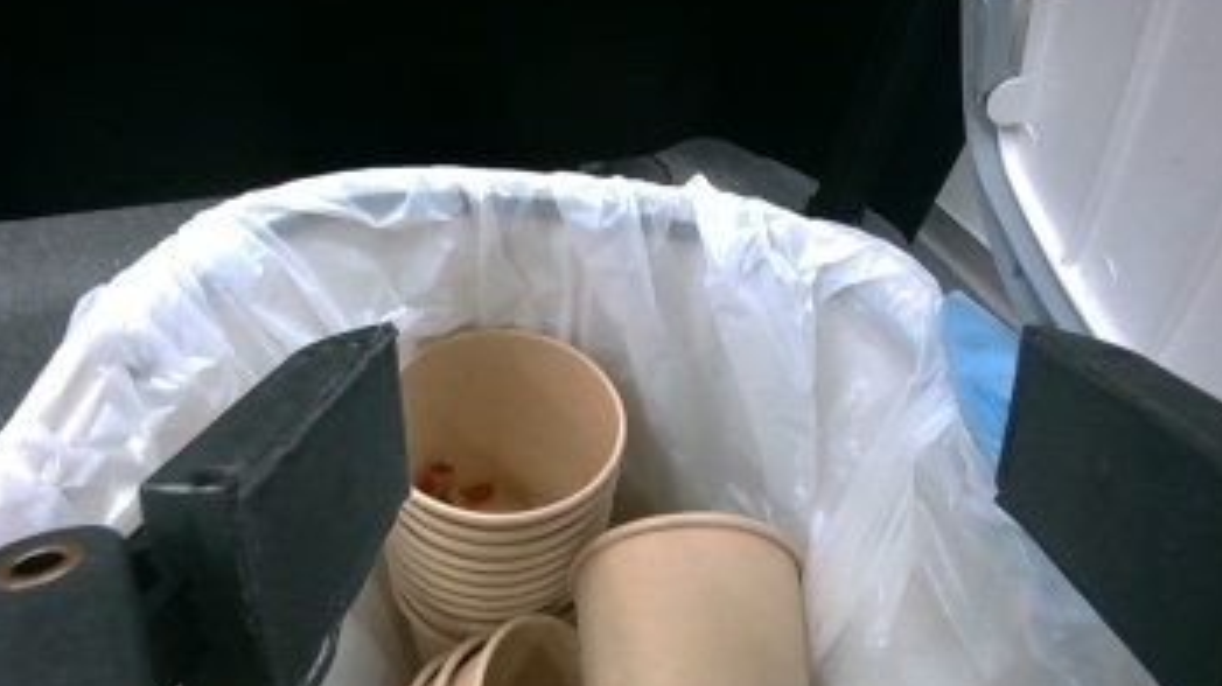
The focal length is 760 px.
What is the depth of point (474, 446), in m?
0.26
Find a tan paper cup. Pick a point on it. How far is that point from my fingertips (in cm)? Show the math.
Where the fingertips would meet: at (699, 359), depth ≈ 11.2 cm
Tan paper cup: at (688, 603), depth ≈ 20.0 cm
Forward = object depth − fingertip depth = 20.0 − 11.2 = 8.8 cm
Right of the fingertips ≈ 0.4 cm
Down from the fingertips ≈ 7.0 cm
Distance = √(forward² + right² + down²) = √(8.8² + 0.4² + 7.0²) = 11.3 cm
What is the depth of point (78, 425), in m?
0.14
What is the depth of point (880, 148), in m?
1.53
